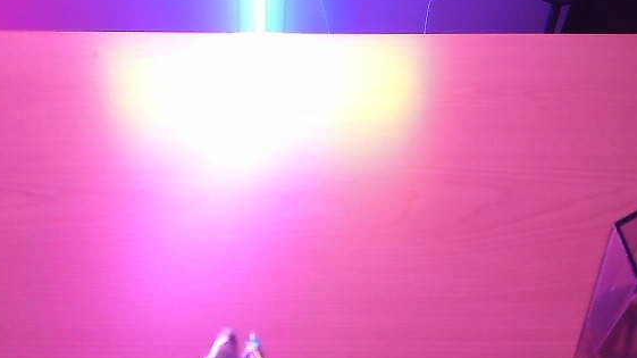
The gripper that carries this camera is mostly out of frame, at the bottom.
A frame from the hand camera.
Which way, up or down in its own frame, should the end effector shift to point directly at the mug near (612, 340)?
down
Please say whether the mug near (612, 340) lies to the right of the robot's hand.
Yep
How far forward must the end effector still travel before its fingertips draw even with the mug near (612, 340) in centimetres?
6.9
